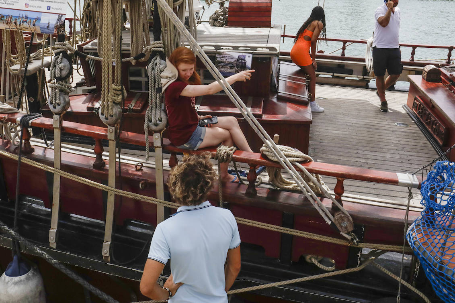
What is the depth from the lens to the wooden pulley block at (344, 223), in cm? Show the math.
Edge pixels: (343, 212), (343, 233)
Physical size across the line of sight ≈ 12.8 cm
Size in the image = 233 - 212 = 21 px
Focal length ≈ 430 px
Distance from the camera = focal length · physical size / size in the image = 430 · 12.8 / 21 = 262.1 cm
